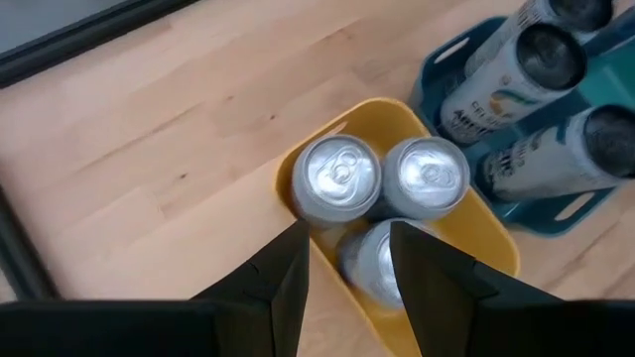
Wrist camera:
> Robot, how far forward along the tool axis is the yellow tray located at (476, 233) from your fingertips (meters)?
0.171
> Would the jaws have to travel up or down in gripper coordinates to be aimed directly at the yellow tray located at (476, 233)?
down
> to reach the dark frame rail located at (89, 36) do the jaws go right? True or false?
false
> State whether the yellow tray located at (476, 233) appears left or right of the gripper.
right
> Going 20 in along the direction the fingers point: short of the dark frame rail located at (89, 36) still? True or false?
false
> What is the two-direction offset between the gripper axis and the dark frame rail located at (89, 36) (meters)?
left: 0.250, up: 0.085
